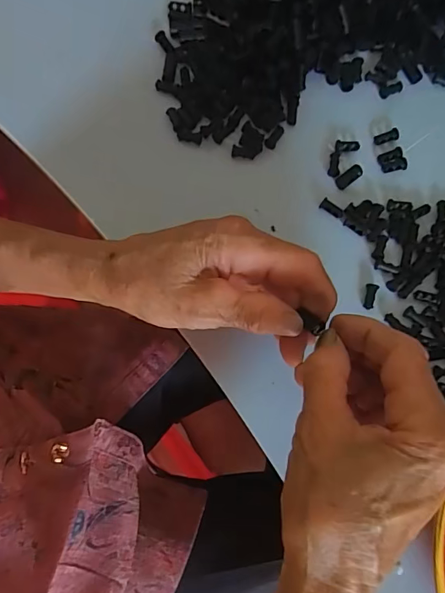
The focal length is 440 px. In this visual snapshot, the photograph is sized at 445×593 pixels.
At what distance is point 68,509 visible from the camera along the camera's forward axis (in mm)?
310

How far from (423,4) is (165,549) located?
493 mm

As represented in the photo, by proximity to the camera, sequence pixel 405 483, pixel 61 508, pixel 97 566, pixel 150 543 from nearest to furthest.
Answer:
pixel 405 483, pixel 61 508, pixel 97 566, pixel 150 543

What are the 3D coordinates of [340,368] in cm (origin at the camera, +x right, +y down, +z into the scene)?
(5.4, 3.4, 19.7)

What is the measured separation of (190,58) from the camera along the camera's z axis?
1.058 feet

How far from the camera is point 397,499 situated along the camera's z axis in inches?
6.26

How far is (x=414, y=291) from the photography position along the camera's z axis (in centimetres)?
28.8

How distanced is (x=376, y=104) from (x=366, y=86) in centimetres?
1.6

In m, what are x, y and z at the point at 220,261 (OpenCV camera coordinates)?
(-0.001, -0.017, 0.224)

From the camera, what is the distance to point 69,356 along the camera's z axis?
1.347 feet

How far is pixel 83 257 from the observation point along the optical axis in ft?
0.791

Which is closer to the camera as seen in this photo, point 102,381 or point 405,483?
point 405,483

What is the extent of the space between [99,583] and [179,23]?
0.442 meters

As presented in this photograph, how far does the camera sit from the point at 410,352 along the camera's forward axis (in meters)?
0.189

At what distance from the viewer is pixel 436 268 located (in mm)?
290

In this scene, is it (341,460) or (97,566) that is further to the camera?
(97,566)

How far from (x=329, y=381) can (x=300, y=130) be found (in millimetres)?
196

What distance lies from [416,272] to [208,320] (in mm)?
155

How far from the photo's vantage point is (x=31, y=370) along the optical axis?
0.355m

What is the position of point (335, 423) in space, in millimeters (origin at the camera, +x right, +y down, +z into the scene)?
(48, 54, 181)

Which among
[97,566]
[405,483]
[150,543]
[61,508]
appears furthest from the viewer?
[150,543]

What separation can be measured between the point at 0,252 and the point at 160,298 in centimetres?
11.6

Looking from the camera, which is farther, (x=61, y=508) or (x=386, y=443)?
(x=61, y=508)
